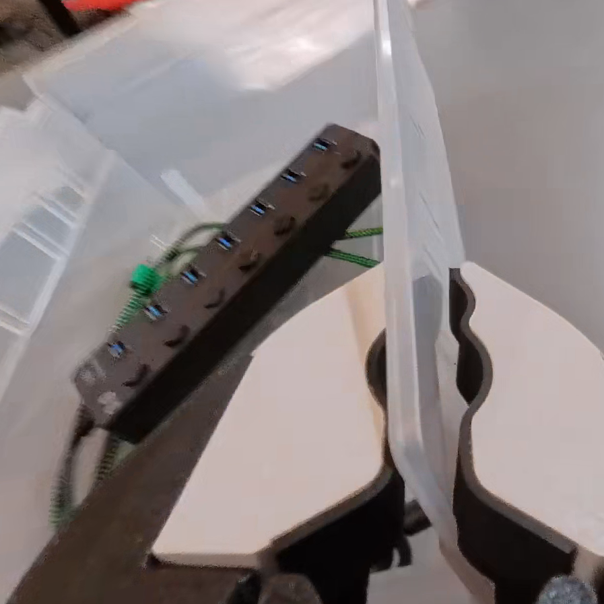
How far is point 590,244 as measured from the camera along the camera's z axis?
0.824 feet

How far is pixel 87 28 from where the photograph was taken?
293.2cm

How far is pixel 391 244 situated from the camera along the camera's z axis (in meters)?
0.11

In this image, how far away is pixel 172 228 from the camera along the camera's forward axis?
0.37 meters

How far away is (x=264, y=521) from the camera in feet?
0.23

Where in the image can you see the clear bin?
(413, 188)

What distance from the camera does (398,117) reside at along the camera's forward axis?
0.14 m

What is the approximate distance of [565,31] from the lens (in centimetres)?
37.8

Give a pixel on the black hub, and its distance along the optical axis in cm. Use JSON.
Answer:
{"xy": [231, 279], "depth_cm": 25.6}

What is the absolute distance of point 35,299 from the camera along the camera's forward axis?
30.4cm
